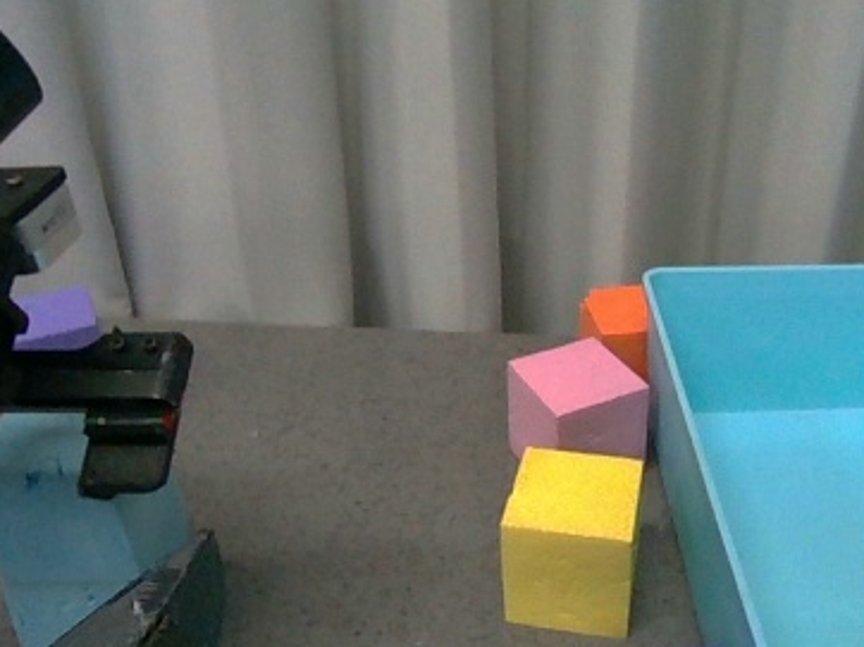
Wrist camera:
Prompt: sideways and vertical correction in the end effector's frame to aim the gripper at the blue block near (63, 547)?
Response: left by 19.2 cm / down by 19.3 cm

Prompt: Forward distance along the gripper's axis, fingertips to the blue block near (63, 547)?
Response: 21.3 cm

